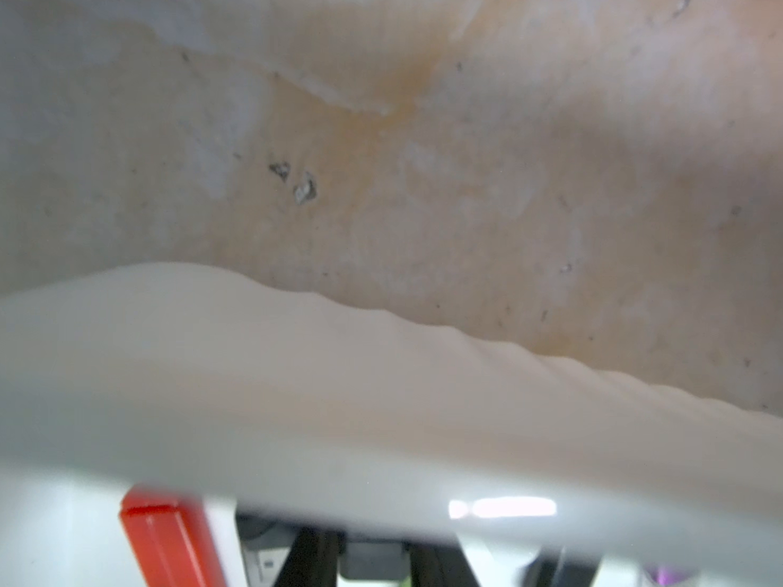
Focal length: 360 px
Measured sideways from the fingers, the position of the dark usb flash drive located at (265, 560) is 1.3 inches to the left.
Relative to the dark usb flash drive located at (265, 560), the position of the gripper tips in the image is higher.
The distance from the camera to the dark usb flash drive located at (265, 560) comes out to 3.7 inches.
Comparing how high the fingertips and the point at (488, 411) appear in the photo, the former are lower.
